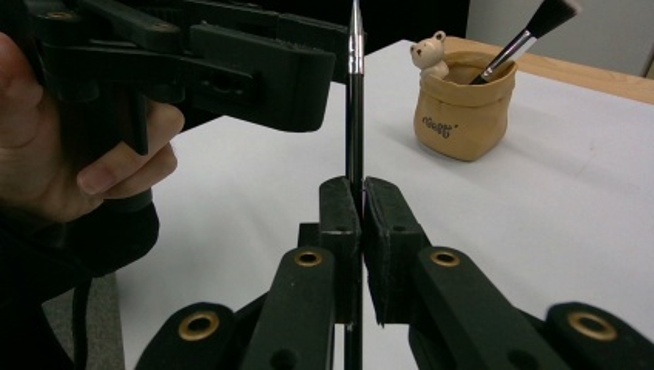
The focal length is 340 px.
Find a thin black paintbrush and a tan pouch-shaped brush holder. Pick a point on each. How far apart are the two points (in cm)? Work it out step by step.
Thin black paintbrush: pixel (551, 22), depth ≈ 25.0 cm
Tan pouch-shaped brush holder: pixel (461, 110), depth ≈ 27.9 cm
Difference across the image ≈ 8.2 cm
Depth difference = 27.9 - 25.0 = 2.9 cm
Total distance = sqrt(difference across the image^2 + depth difference^2) = sqrt(8.2^2 + 2.9^2) = 8.7 cm
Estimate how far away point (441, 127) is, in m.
0.300
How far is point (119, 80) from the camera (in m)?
0.088
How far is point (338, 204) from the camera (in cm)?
8.5
